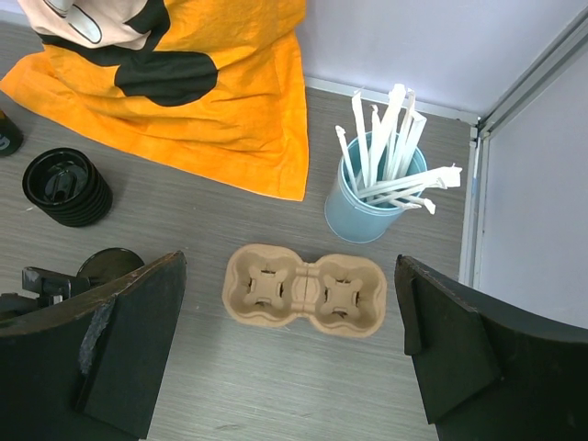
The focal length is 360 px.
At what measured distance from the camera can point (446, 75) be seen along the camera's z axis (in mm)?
600

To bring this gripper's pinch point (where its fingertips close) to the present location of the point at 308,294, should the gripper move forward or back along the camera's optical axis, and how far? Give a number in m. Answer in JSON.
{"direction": "forward", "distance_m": 0.319}

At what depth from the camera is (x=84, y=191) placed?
0.470m

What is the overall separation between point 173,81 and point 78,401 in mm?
469

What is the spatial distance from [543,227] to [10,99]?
0.849 metres

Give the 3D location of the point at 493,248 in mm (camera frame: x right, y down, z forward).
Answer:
(312, 45, 562)

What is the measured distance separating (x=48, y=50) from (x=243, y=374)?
0.497 m

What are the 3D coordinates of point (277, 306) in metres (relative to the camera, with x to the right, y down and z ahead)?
(-0.024, 0.120, 0.500)

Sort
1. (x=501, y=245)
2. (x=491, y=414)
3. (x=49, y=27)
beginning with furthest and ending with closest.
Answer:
(x=501, y=245) > (x=49, y=27) > (x=491, y=414)

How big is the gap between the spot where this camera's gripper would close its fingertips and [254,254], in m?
0.343

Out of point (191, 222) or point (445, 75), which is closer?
point (191, 222)

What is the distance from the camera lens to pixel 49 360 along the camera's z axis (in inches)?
2.66

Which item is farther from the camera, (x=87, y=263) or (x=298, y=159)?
(x=298, y=159)

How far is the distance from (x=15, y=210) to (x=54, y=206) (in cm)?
14.7

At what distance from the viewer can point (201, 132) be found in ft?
1.797

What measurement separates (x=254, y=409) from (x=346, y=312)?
0.589 ft

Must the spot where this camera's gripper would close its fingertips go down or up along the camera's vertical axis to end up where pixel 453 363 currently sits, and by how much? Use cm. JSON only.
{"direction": "down", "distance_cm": 2.0}

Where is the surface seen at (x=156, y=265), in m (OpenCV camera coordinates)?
(-0.048, 0.016, 0.124)

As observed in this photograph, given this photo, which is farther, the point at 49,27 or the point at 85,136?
the point at 85,136

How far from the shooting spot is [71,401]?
74mm

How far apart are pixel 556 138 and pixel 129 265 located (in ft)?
1.894

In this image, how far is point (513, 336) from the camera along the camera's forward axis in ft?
0.225

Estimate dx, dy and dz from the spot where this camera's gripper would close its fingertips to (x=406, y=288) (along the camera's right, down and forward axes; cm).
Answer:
(4.4, 0.8, -1.6)

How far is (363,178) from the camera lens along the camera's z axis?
0.489m

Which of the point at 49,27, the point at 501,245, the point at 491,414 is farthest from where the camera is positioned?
the point at 501,245

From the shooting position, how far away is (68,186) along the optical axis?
48.7cm

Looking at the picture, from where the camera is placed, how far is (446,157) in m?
0.629
